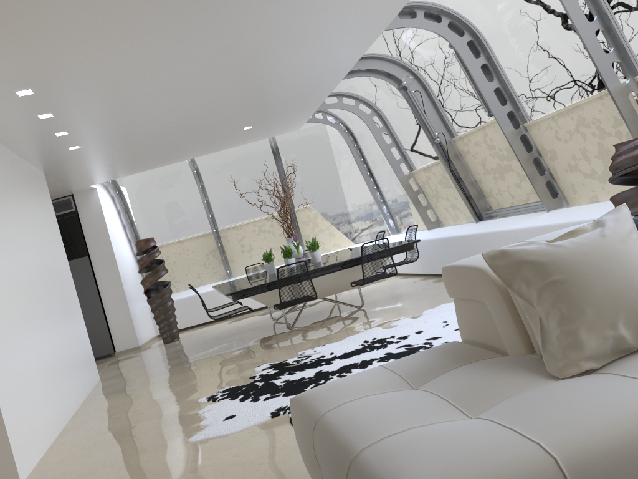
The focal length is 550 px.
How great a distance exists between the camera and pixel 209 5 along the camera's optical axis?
12.7ft

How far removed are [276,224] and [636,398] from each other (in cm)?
946

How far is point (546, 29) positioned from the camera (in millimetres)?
5209

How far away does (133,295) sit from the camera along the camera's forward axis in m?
9.95

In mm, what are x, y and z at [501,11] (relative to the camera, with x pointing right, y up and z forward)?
(1833, 2283, 5540)

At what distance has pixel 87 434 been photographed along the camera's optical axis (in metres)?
4.75

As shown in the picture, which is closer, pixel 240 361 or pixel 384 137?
pixel 240 361

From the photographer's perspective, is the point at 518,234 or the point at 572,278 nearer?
the point at 572,278

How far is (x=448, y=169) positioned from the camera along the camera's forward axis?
7.59m

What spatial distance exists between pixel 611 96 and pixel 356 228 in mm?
6744

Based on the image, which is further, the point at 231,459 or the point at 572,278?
the point at 231,459

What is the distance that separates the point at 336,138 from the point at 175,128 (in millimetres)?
4146

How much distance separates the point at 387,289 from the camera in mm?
8811

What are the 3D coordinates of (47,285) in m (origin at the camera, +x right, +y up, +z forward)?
(-2.97, -0.51, 6.04)

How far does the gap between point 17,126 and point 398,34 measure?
170 inches

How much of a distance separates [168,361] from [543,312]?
6.34m

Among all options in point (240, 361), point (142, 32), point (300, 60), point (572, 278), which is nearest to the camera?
point (572, 278)

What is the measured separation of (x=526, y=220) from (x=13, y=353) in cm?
534

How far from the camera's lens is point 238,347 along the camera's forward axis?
7.09m

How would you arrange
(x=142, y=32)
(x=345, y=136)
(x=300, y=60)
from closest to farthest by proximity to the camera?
(x=142, y=32) → (x=300, y=60) → (x=345, y=136)

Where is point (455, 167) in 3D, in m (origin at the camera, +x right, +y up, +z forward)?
(1.86, 0.98, 7.52)

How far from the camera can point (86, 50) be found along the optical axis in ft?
13.4

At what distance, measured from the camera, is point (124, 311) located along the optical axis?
378 inches
